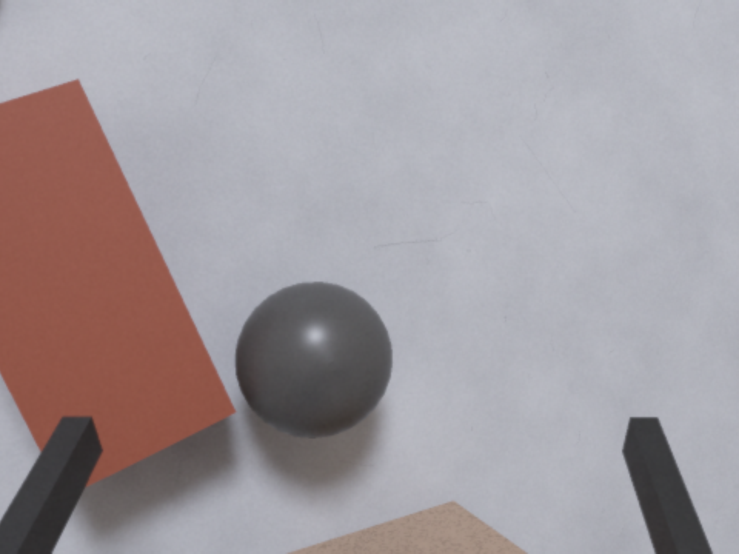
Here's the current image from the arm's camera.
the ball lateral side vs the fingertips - left
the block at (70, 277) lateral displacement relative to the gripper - left: 7.2 cm
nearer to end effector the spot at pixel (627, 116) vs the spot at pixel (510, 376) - the spot at pixel (510, 376)
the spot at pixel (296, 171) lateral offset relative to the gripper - left: 2.6 cm
